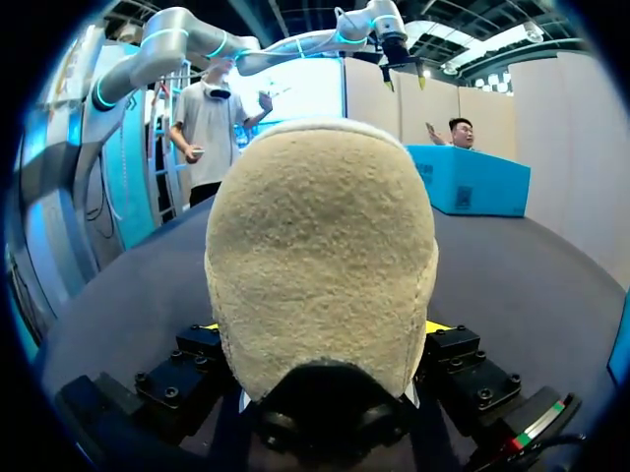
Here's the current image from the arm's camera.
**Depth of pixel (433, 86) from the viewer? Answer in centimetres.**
About 167 cm

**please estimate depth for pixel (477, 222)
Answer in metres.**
About 0.33 m

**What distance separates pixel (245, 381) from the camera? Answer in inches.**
About 2 in

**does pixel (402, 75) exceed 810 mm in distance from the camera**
Yes

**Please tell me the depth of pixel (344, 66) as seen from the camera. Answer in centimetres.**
About 144 cm

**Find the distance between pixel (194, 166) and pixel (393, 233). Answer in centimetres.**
About 115 cm

